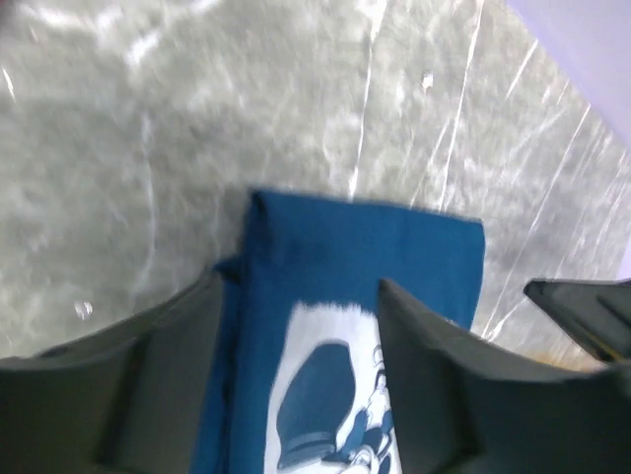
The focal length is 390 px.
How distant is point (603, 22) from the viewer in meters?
0.295

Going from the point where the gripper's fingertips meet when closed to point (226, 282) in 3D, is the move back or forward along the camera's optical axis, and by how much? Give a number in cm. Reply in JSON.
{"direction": "forward", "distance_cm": 5.2}

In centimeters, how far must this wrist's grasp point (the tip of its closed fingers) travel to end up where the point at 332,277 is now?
7.8

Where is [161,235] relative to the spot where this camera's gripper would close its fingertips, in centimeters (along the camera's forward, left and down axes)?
(4.0, 6.9, -2.0)

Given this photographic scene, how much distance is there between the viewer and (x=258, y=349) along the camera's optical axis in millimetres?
203

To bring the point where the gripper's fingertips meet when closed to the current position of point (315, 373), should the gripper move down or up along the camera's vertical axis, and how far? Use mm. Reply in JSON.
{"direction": "down", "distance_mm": 62}

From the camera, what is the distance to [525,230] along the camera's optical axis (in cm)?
41.2

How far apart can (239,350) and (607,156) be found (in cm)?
54.3

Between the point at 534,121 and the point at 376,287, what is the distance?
0.256 m

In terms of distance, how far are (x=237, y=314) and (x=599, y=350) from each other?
27.4cm

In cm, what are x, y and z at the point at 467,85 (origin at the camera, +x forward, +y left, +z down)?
(29.8, -12.0, -12.0)

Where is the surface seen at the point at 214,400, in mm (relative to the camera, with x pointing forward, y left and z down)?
(204, 53, 86)

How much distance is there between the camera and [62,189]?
16.0 cm

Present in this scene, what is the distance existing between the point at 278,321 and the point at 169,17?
0.153m

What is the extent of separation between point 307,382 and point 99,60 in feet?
0.632

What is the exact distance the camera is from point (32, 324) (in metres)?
0.166

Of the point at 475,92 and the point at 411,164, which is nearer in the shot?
the point at 411,164

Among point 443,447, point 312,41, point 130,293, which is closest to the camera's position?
point 443,447

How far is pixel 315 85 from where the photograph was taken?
220 millimetres

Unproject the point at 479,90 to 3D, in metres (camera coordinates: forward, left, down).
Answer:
(0.308, -0.133, -0.120)

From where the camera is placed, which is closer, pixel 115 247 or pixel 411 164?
pixel 115 247

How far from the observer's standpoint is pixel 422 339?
0.088 m

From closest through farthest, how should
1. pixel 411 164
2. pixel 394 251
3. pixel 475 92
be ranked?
pixel 394 251 < pixel 411 164 < pixel 475 92

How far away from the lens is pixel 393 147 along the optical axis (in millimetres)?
268

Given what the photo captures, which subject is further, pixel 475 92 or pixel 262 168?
pixel 475 92

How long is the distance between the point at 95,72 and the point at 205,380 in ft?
0.430

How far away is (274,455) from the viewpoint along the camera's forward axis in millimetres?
226
